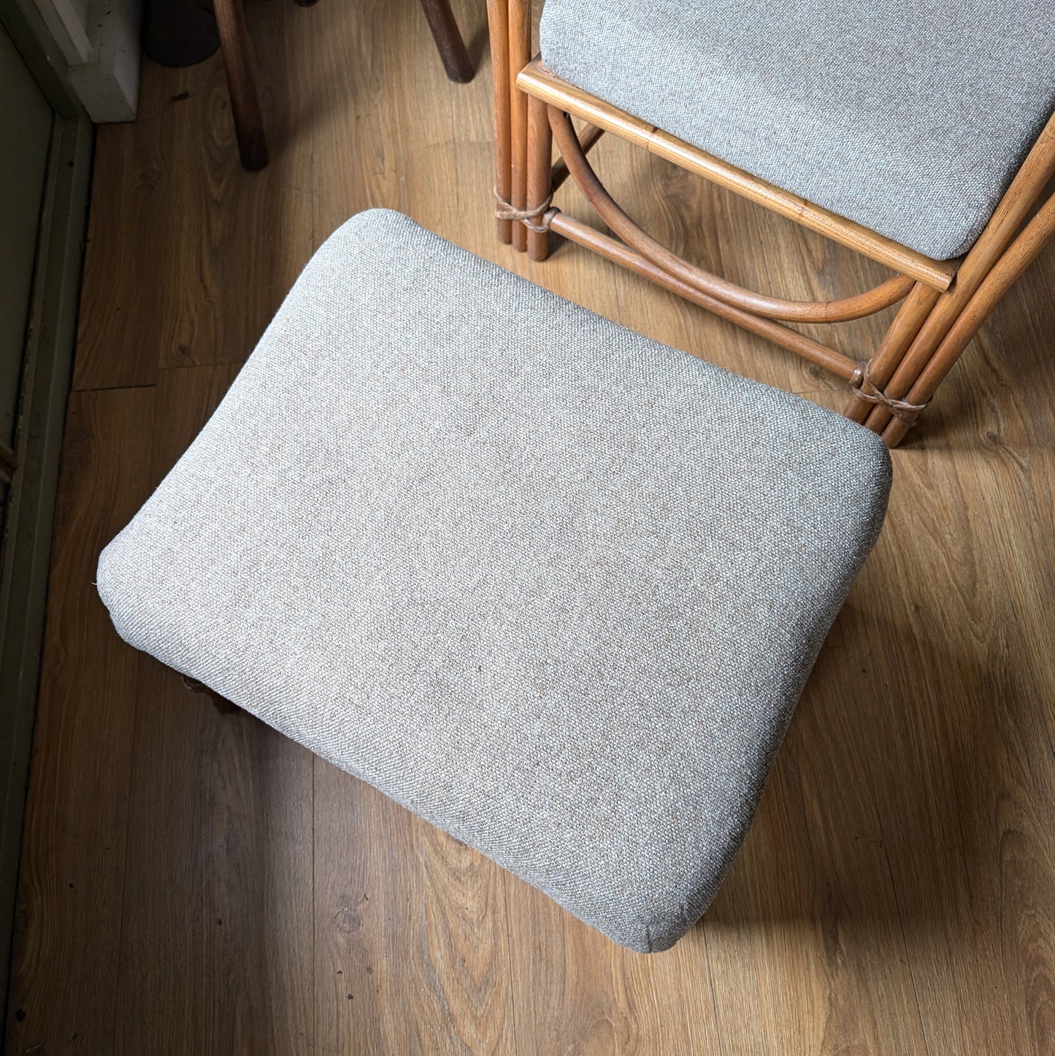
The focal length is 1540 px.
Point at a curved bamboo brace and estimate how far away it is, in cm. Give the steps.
Location: (697, 274)
Edges: (555, 139), (875, 312)
Apparent size = sqrt((875 - 555)^2 + (312 - 139)^2) = 364 px
Real size: about 38.9 cm
Distance from the camera = focal length * real size / apparent size = 1540 * 38.9 / 364 = 164.6 cm
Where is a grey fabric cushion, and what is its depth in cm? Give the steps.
Location: (510, 566)
Edges: (212, 421), (789, 712)
Apparent size = sqrt((789 - 212)^2 + (712 - 421)^2) = 646 px
Real size: about 54.5 cm
Distance from the camera = focal length * real size / apparent size = 1540 * 54.5 / 646 = 129.9 cm
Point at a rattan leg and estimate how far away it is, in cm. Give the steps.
Location: (539, 179)
Edges: (537, 258), (539, 101)
Apparent size = sqrt((539 - 537)^2 + (258 - 101)^2) = 157 px
Real size: about 17.2 cm
Distance from the camera = focal length * real size / apparent size = 1540 * 17.2 / 157 = 168.7 cm
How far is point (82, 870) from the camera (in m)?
1.573
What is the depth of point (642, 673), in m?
1.257
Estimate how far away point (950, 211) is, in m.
1.398
